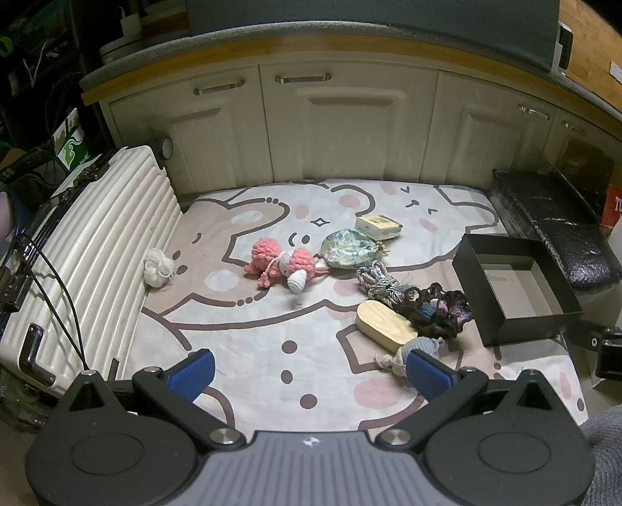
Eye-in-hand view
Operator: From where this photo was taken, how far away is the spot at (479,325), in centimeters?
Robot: 37.8
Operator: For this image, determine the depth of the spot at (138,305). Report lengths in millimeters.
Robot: 447
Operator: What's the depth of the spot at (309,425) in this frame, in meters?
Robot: 0.312
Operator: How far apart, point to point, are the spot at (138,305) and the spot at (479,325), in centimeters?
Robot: 56.1
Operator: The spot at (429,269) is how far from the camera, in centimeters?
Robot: 46.1
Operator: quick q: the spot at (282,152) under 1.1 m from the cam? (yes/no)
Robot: yes
